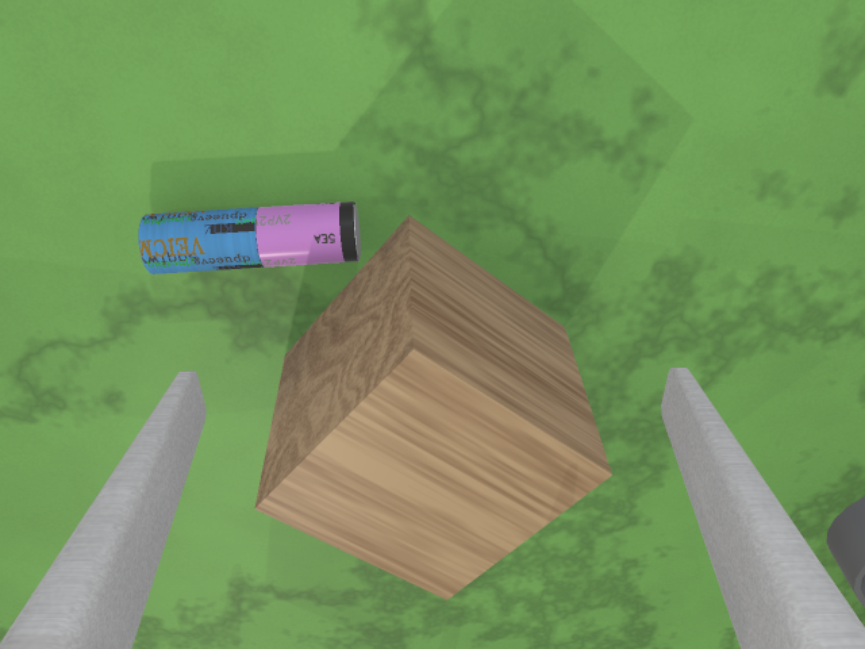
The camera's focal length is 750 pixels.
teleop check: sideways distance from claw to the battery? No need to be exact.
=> left 4 cm
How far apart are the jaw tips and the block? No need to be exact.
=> around 3 cm
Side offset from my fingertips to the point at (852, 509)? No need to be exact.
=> right 14 cm
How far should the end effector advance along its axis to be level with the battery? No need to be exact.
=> around 6 cm
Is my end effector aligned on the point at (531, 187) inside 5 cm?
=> yes
